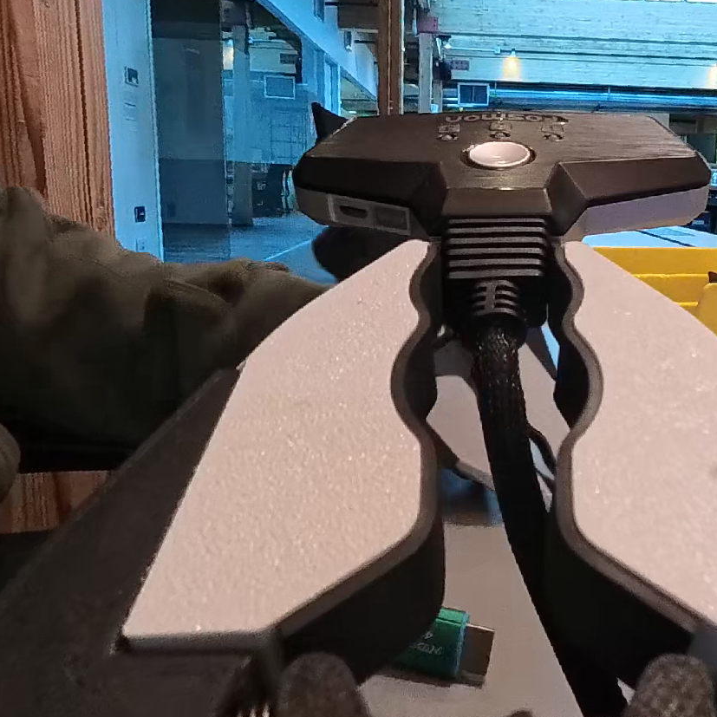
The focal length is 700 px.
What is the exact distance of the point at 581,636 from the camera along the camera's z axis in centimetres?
7.6

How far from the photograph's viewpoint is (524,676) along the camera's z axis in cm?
23.0

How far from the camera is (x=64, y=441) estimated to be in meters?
0.483

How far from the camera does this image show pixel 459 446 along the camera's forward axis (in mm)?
324

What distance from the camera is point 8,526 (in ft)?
3.054

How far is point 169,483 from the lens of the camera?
0.279 feet

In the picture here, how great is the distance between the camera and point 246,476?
0.277 ft
